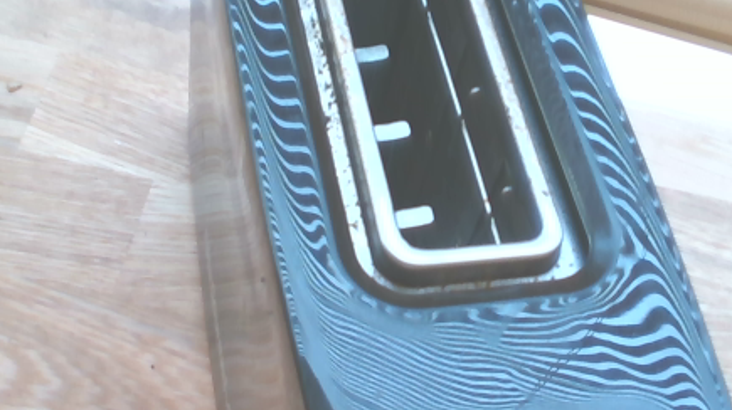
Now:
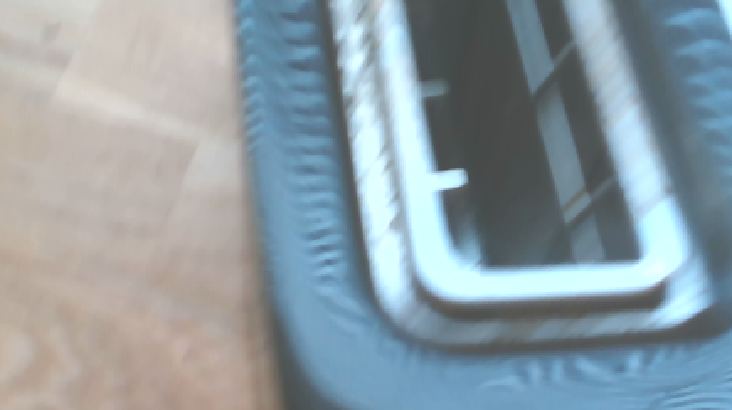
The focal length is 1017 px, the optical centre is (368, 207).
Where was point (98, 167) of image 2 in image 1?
[64, 206]
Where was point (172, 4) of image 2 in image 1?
[122, 62]
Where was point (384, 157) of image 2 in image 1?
[345, 169]
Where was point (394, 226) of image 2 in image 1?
[356, 218]
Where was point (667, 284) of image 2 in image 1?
[554, 253]
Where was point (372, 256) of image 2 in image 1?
[342, 240]
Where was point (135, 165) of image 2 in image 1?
[98, 203]
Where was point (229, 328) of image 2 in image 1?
[190, 341]
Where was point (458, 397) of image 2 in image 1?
[412, 334]
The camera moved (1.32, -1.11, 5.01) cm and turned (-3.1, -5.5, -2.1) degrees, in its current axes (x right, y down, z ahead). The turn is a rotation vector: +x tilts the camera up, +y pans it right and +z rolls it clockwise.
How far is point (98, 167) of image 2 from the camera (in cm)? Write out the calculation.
Match in image 1: (64, 206)
Lens distortion: small
Corrected for the turn = (64, 206) rotated by (3.1, 5.5, 2.1) degrees = (168, 142)
Shift in x = 168 - 98 = 70 px
Pixels from centre = 168 - 368 = -200 px
Depth = (focal length * move right - pixels from centre * move ahead) / shift = (1017 * 1.32 - (-200) * 5.01) / 70 = (1342.44 - (-1002)) / 70 = 2344.44 / 70 = 33.5 cm
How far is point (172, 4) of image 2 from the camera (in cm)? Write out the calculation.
Match in image 1: (122, 62)
Lens distortion: small
Corrected for the turn = (122, 62) rotated by (3.1, 5.5, 2.1) degrees = (228, 1)
Shift in x = 228 - 172 = 56 px
Pixels from centre = 228 - 368 = -140 px
Depth = (focal length * move right - pixels from centre * move ahead) / shift = (1017 * 1.32 - (-140) * 5.01) / 56 = (1342.44 - (-701.4)) / 56 = 2043.84 / 56 = 36.5 cm
